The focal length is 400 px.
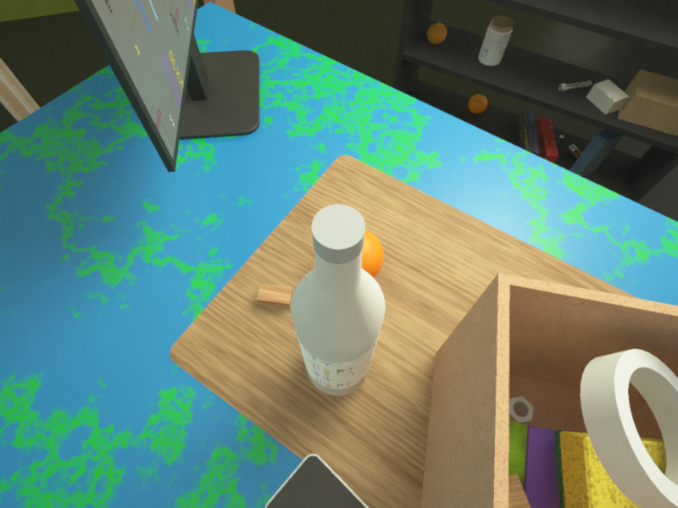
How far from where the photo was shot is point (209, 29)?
818 millimetres

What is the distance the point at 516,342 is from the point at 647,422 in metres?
0.214

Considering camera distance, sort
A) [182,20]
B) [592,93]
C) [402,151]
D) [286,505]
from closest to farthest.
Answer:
[286,505], [182,20], [402,151], [592,93]

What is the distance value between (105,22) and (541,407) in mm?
578

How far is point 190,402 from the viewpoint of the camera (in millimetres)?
463

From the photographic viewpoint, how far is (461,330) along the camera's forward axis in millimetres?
382

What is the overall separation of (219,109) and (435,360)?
53.4cm

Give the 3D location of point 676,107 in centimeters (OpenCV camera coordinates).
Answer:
(90.5, -39.4, 107.5)

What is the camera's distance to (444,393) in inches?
15.87

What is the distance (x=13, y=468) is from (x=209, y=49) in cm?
73.0

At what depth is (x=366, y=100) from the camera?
715 millimetres

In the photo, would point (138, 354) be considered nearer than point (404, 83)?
Yes

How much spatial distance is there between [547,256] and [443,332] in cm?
19.2

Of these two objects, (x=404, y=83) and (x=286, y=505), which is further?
(x=404, y=83)

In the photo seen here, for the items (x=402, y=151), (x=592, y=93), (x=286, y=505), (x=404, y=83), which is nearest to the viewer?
(x=286, y=505)

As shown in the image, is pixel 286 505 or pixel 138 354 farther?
pixel 138 354

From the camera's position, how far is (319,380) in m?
0.417

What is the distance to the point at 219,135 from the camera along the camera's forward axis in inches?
26.17

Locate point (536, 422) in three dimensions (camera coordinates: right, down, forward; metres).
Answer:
(0.222, 0.189, 0.451)

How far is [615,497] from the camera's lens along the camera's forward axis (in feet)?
0.944

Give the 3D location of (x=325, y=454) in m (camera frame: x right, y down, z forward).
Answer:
(-0.015, 0.218, 0.437)

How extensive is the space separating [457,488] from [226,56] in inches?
30.59

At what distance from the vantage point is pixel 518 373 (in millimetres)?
467
